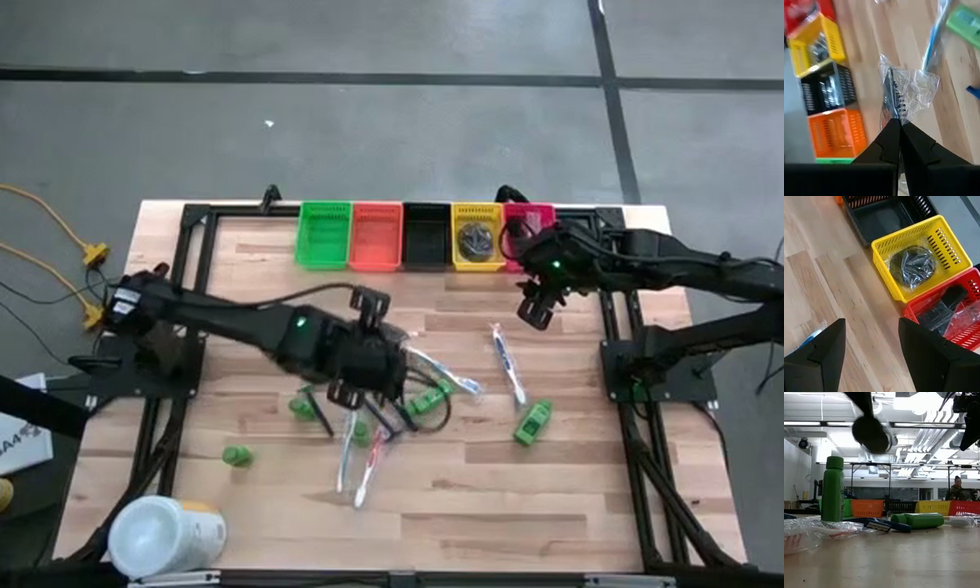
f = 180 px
| lateral gap from the jaws to the red bin at (958, 313) | 17.0 centimeters to the right |
| gripper approach offset of the red bin at (958, 313) | 18.8 centimeters |
